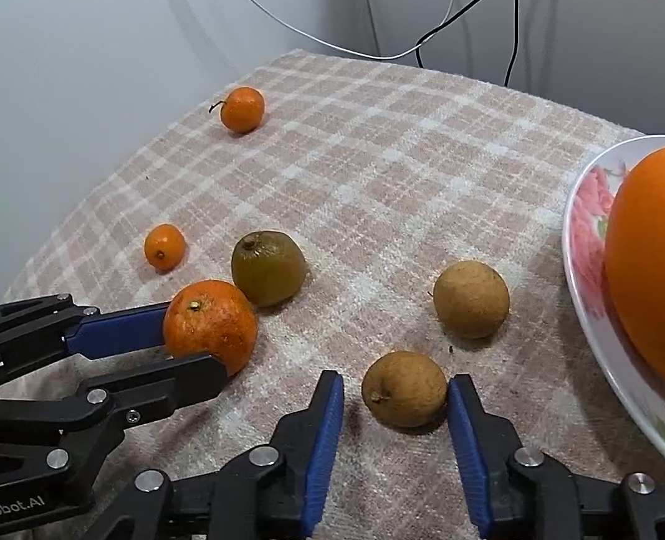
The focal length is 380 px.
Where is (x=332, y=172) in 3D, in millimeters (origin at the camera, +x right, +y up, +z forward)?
(-1, 58, 222)

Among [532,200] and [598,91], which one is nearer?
[532,200]

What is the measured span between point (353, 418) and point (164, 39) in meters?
0.39

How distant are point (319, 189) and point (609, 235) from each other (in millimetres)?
155

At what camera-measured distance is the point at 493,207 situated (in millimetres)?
172

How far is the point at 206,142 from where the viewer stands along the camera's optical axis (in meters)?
0.30

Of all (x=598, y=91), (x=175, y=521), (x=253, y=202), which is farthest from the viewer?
(x=598, y=91)

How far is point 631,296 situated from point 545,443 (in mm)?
57

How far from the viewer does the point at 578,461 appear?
0.310 feet

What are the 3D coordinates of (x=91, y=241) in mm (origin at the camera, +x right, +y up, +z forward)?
(-192, 24, 261)

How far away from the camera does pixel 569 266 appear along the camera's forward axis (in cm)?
10.4

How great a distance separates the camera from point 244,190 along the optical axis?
0.772 ft

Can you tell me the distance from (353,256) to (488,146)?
10.7cm

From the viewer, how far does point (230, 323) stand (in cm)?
14.0

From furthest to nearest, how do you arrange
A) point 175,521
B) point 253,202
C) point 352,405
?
point 253,202 > point 352,405 > point 175,521

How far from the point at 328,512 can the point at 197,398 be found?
0.06 meters

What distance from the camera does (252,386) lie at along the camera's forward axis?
14.6 centimetres

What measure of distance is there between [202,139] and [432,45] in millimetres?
325

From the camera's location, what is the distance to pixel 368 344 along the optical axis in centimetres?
14.6

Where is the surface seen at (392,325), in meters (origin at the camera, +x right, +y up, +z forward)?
(0.023, -0.022, 0.149)

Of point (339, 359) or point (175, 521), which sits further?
point (339, 359)

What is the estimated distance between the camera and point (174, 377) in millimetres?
121

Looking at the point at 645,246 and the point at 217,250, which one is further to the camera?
the point at 217,250
